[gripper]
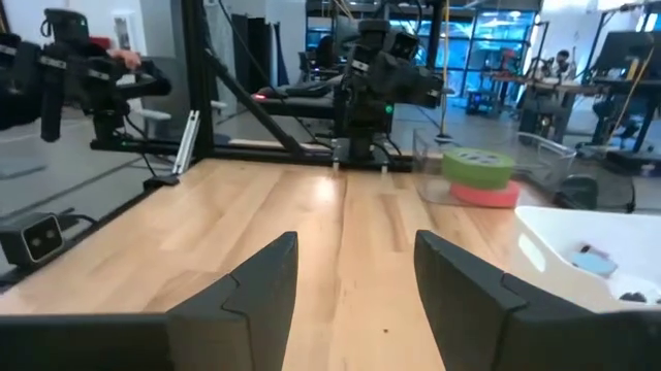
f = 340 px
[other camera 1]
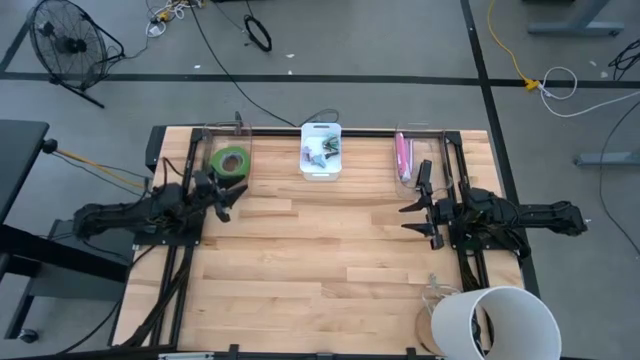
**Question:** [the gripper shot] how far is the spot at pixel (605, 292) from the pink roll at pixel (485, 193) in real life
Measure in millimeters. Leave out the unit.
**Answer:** 333

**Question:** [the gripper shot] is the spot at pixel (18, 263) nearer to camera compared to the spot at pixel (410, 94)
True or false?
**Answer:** True

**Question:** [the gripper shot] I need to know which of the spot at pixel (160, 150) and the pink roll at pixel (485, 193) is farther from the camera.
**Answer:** spot at pixel (160, 150)

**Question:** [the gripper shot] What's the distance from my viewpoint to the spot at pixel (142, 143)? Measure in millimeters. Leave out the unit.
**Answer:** 817

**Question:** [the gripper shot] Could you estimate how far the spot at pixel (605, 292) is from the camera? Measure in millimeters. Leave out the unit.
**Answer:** 277

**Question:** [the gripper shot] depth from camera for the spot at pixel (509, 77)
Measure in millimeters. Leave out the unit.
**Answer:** 4767

